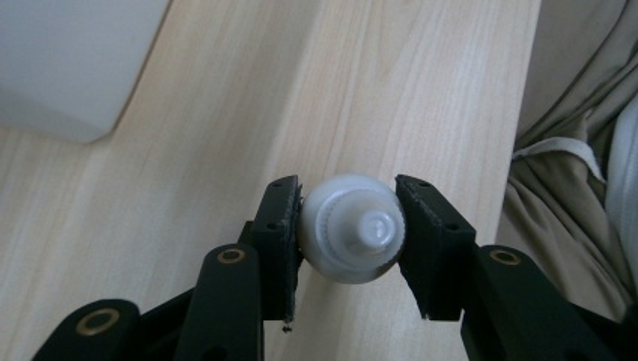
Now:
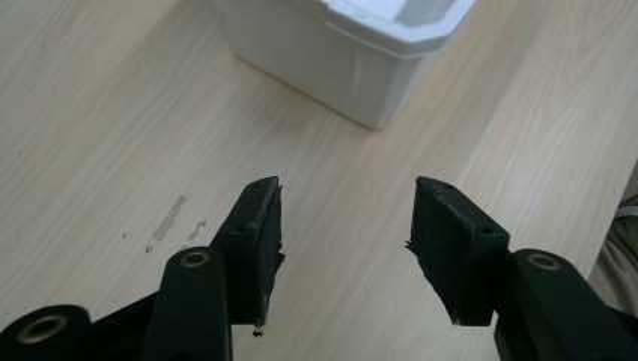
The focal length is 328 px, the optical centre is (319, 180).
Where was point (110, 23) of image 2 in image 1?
out of view
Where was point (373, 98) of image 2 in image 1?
out of view
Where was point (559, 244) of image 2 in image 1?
hidden
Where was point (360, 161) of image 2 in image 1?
[82, 206]
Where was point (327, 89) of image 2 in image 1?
out of view
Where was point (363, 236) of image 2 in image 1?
hidden
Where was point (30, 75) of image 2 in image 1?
out of view
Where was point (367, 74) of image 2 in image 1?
out of view
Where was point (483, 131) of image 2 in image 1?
[287, 100]
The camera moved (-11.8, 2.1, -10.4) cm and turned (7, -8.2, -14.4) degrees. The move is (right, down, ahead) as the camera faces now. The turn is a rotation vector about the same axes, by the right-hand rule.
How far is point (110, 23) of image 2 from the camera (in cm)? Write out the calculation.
Same point in image 1: out of view, so can't triangulate
Depth ≈ 30.6 cm
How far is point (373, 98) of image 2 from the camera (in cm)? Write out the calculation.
Same point in image 1: out of view, so can't triangulate
Depth ≈ 21.3 cm
